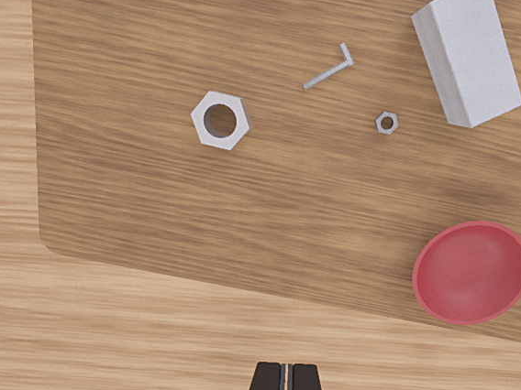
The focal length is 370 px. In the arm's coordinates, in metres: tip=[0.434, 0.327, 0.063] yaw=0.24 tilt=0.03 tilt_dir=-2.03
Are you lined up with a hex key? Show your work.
Hex key: at (332, 70)
Where the gripper would land: (296, 239)
Offset right in the image ≈ 0.017 m
Offset up in the image ≈ 0.116 m
Image right, in the arm's axes = (cos(yaw), sin(yaw)) = (cos(0.24), sin(0.24)) = (0.971, 0.238)
Image up, in the arm's axes = (-sin(yaw), cos(yaw)) = (-0.238, 0.971)
Move = offset right * image right + offset up * image up = 0.017 * (0.971, 0.238) + 0.116 * (-0.238, 0.971) = (-0.011, 0.117) m
Target = tip + move = (0.434, 0.327) + (-0.011, 0.117) = (0.423, 0.444) m
Distance to move = sqrt((-0.011)^2 + 0.117^2) = 0.118 m
Lined up (within 0.02 m)? 0.118 >= 0.02, so no
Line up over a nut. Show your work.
Nut: at (206, 125)
Where the gripper would land: (296, 239)
Offset right in the image ≈ -0.061 m
Offset up in the image ≈ 0.080 m
Image right, in the arm's axes = (cos(yaw), sin(yaw)) = (cos(0.24), sin(0.24)) = (0.971, 0.238)
Image up, in the arm's axes = (-sin(yaw), cos(yaw)) = (-0.238, 0.971)
Move = offset right * image right + offset up * image up = -0.061 * (0.971, 0.238) + 0.080 * (-0.238, 0.971) = (-0.078, 0.063) m
Target = tip + move = (0.434, 0.327) + (-0.078, 0.063) = (0.356, 0.390) m
Distance to move = sqrt((-0.078)^2 + 0.063^2) = 0.100 m
Lined up before the move (within 0.02 m)? 0.100 >= 0.02, so no
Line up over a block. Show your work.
Block: at (468, 59)
Where the gripper would land: (296, 239)
Offset right in the image ≈ 0.086 m
Offset up in the image ≈ 0.123 m
Image right, in the arm's axes = (cos(yaw), sin(yaw)) = (cos(0.24), sin(0.24)) = (0.971, 0.238)
Image up, in the arm's axes = (-sin(yaw), cos(yaw)) = (-0.238, 0.971)
Move = offset right * image right + offset up * image up = 0.086 * (0.971, 0.238) + 0.123 * (-0.238, 0.971) = (0.054, 0.140) m
Target = tip + move = (0.434, 0.327) + (0.054, 0.140) = (0.488, 0.467) m
Distance to move = sqrt(0.054^2 + 0.140^2) = 0.150 m
Lined up before the move (within 0.02 m)? 0.150 >= 0.02, so no
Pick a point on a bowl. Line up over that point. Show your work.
Bowl: at (471, 273)
Where the gripper would land: (296, 239)
Offset right in the image ≈ 0.129 m
Offset up in the image ≈ -0.017 m
Image right, in the arm's axes = (cos(yaw), sin(yaw)) = (cos(0.24), sin(0.24)) = (0.971, 0.238)
Image up, in the arm's axes = (-sin(yaw), cos(yaw)) = (-0.238, 0.971)
Move = offset right * image right + offset up * image up = 0.129 * (0.971, 0.238) + (-0.017) * (-0.238, 0.971) = (0.129, 0.014) m
Target = tip + move = (0.434, 0.327) + (0.129, 0.014) = (0.563, 0.341) m
Distance to move = sqrt(0.129^2 + 0.014^2) = 0.130 m
Lined up before the move (within 0.02 m)? 0.130 >= 0.02, so no
